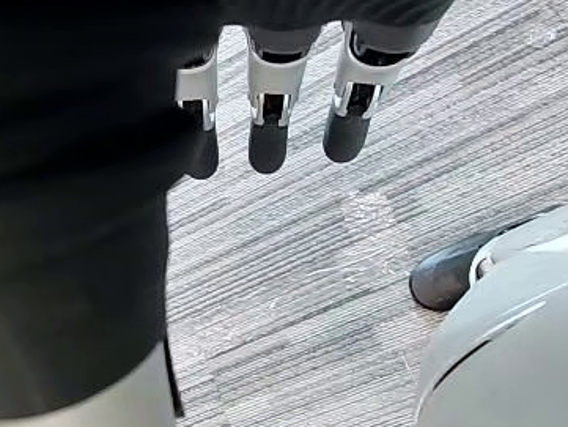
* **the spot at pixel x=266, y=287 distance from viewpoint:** 577 mm
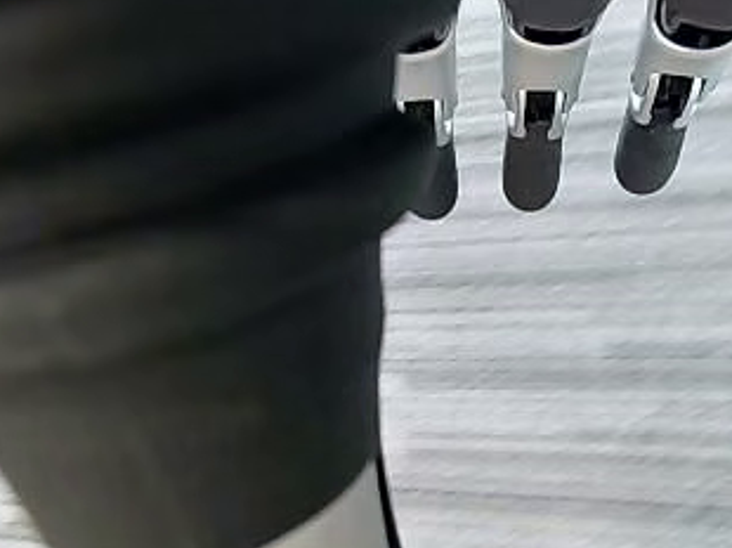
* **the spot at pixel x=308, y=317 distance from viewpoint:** 65 mm
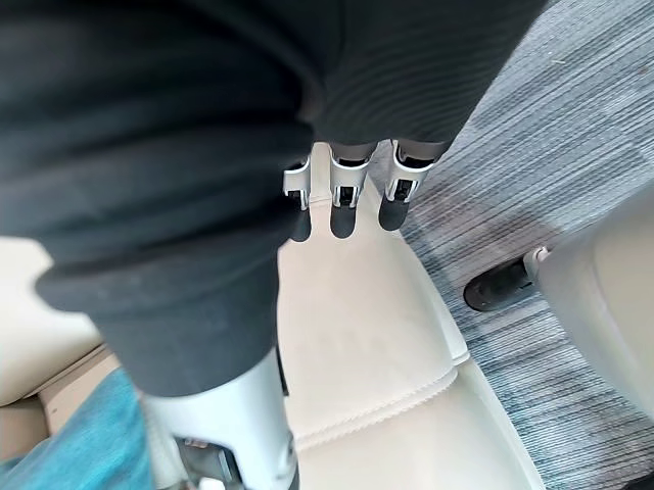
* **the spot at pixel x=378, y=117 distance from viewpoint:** 83 mm
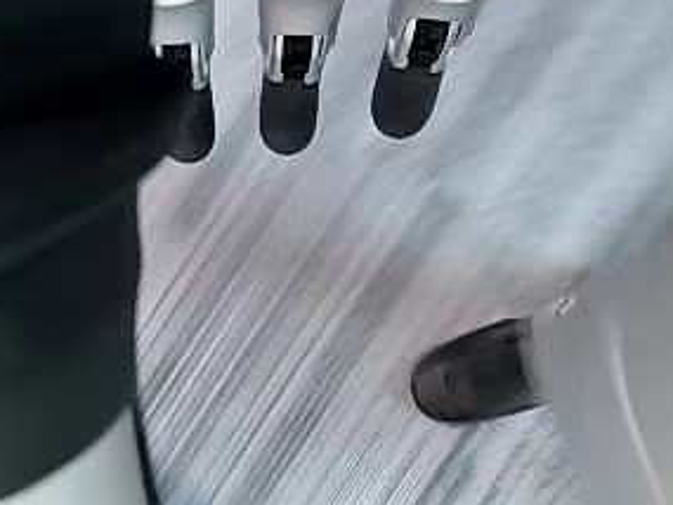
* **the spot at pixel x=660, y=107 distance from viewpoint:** 563 mm
